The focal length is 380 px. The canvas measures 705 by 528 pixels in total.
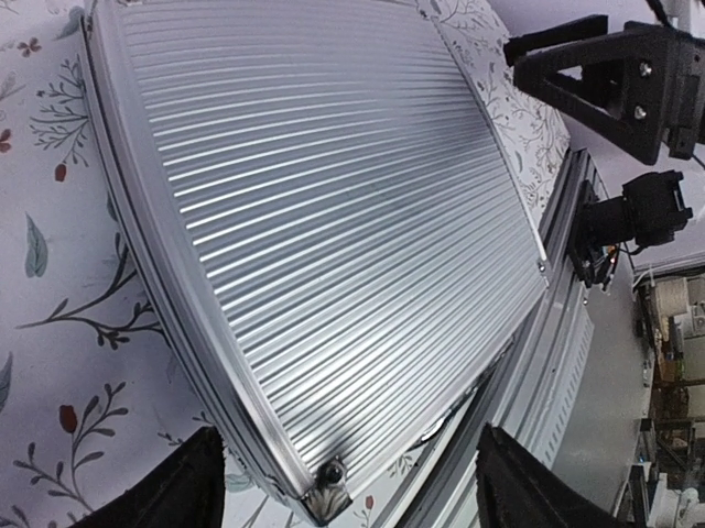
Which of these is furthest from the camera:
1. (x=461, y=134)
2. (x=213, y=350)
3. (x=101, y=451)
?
(x=461, y=134)

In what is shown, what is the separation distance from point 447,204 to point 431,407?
0.086 metres

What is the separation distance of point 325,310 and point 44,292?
0.111m

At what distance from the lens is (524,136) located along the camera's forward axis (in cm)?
39.3

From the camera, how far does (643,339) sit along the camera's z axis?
0.613 metres

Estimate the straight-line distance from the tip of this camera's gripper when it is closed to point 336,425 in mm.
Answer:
15

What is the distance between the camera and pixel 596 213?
0.419 m

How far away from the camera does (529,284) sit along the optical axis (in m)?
0.193

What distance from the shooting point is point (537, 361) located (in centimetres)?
30.2

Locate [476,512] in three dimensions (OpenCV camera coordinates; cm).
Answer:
(9.4, 18.7, 22.3)

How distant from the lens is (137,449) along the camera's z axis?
0.121 metres

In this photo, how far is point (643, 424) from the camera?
1.791 ft

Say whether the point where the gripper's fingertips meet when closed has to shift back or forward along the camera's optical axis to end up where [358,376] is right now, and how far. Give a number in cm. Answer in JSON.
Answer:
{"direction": "forward", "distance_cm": 2.3}

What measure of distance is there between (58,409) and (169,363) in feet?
0.169

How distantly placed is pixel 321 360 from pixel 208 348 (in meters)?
0.034

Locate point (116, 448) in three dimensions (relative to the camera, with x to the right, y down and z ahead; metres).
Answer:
(-0.092, 0.075, 0.116)

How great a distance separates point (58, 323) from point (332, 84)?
14.3 centimetres

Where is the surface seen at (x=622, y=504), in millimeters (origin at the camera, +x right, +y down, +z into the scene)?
(477, 428, 435)

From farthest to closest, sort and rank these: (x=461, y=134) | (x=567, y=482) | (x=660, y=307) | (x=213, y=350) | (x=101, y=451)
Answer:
(x=660, y=307) > (x=567, y=482) > (x=461, y=134) > (x=101, y=451) > (x=213, y=350)

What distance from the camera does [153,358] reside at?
134 mm

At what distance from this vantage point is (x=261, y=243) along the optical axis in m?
0.107

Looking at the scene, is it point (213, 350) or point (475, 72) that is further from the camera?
point (475, 72)

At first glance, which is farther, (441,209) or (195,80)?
(441,209)

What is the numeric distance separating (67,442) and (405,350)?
5.39 inches

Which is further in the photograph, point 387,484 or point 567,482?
point 567,482

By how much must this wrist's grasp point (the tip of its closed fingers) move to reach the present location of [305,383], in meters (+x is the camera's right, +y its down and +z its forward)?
(-0.013, -0.016, 0.011)

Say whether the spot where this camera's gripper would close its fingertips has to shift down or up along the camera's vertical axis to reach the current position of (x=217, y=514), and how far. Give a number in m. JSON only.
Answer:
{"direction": "down", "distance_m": 0.019}
